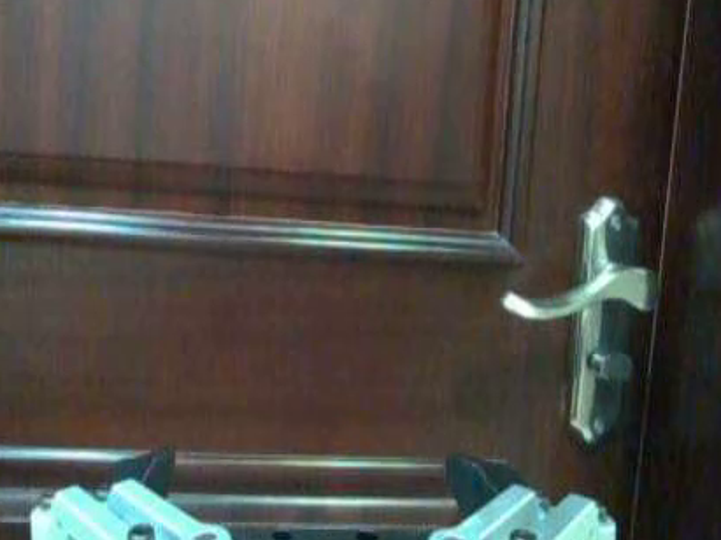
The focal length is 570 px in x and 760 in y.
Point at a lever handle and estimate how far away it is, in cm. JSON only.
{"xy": [632, 286], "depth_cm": 39.8}
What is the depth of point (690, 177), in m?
0.407
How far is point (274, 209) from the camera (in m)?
0.400
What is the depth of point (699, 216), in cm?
39.7
